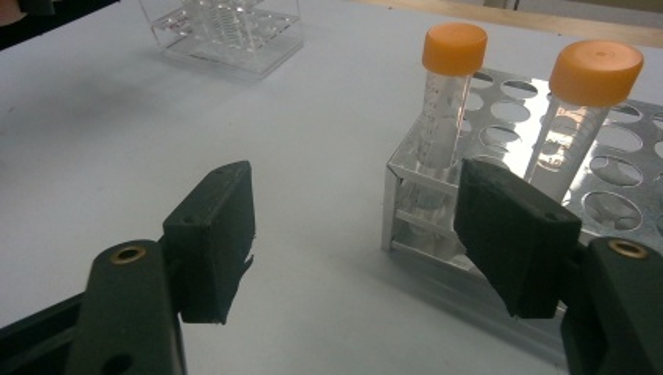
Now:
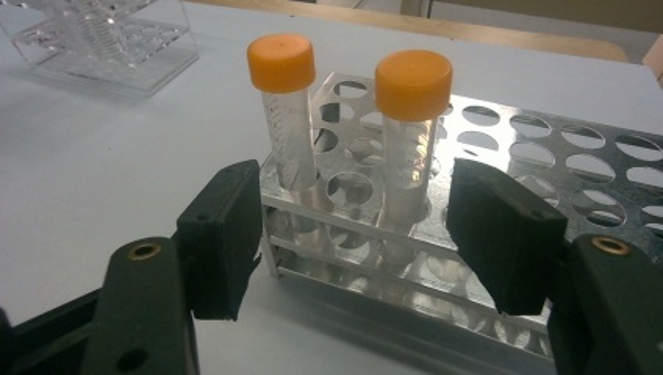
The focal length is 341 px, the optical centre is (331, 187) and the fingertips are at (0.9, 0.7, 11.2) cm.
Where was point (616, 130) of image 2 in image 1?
out of view
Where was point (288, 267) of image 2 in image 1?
[402, 242]
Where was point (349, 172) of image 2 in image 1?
[487, 156]
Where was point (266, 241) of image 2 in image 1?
[390, 214]
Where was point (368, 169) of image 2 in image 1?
[502, 155]
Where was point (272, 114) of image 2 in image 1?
[431, 95]
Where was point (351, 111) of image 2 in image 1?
[480, 101]
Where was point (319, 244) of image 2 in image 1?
[444, 221]
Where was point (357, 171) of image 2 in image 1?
[494, 155]
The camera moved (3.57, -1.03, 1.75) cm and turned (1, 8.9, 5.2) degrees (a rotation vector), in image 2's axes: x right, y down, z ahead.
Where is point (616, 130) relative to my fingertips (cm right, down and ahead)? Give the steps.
In image 1: out of view, so can't triangulate
Depth by eye ≈ 16.0 cm
Right of the camera ≈ 13.6 cm
Down from the camera ≈ -2.7 cm
From the fingertips = (right, down, depth) - fingertips = (13.6, -2.7, 16.0) - (0.9, 0.7, 11.2) = (12.7, -3.4, 4.8) cm
Between the fingers? no
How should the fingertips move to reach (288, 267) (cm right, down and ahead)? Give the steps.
In image 1: (402, 242)
Lens distortion: small
Corrected for the turn = (402, 242) rotated by (-1, -8.9, -5.2) degrees = (353, 243)
Disparity in x = 353 - 288 = 65 px
Pixels from centre = 353 - 331 = 22 px
Depth = (focal length * move right - pixels from centre * move ahead) / disparity = (341 * 3.57 - 22 * 1.75) / 65 = (1217.37 - 38.5) / 65 = 1178.87 / 65 = 18.1 cm
Right of the camera = (x - centre x) * depth / focal length = (288 - 331) * 18.1 / 341 = -2.3 cm
Down from the camera = (y - centre y) * depth / focal length = (267 - 187) * 18.1 / 341 = 4.2 cm
From the fingertips = (right, down, depth) - fingertips = (-2.3, 4.2, 18.1) - (0.9, 0.7, 11.2) = (-3.2, 3.5, 6.9) cm
Between the fingers? no
